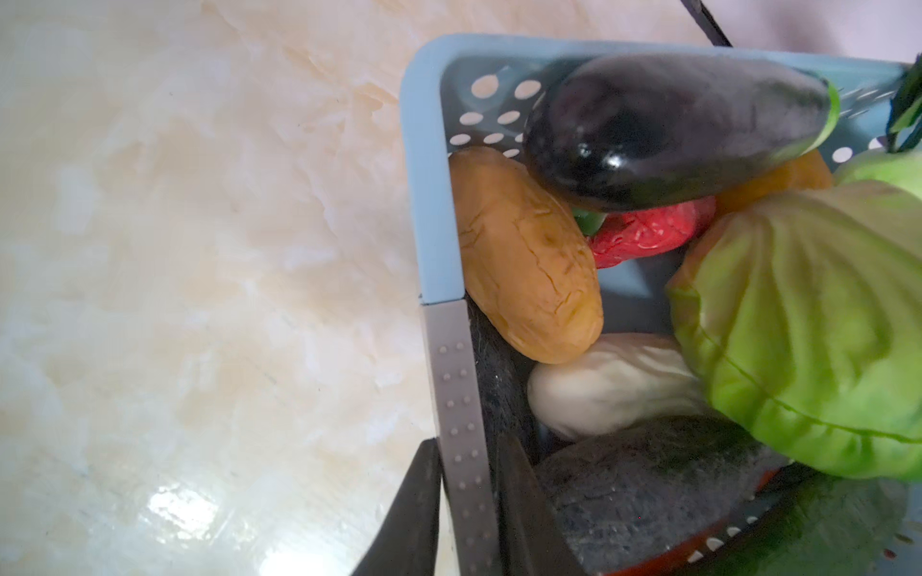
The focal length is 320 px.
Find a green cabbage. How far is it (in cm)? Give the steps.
Pixel: (798, 339)
Edges: (794, 190), (794, 460)
Size in the image = 460 - 190 = 270 px
True size ≈ 8.4 cm
Depth = focal length × true size / size in the image = 320 × 8.4 / 270 = 10.0 cm
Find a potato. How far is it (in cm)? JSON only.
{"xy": [524, 255], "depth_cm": 10.1}
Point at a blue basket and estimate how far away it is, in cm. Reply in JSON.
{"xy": [433, 174], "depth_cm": 7.8}
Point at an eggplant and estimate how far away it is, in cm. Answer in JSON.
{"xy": [673, 130], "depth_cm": 8.2}
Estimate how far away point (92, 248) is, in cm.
12.7
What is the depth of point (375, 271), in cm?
15.8
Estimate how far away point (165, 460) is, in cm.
13.1
